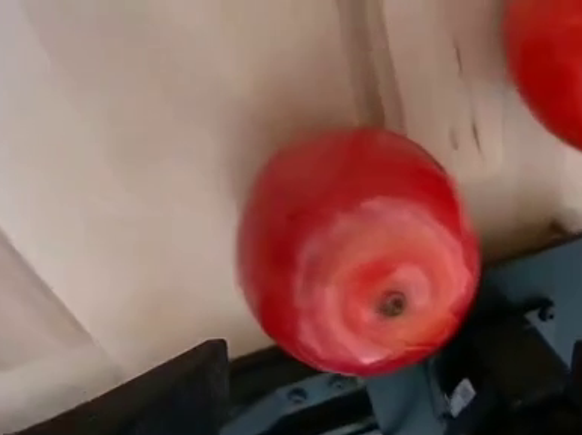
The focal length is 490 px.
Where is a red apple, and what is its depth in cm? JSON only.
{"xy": [358, 247], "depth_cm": 12.1}
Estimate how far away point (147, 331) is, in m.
0.18
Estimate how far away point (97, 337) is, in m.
0.18
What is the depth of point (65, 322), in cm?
17.0
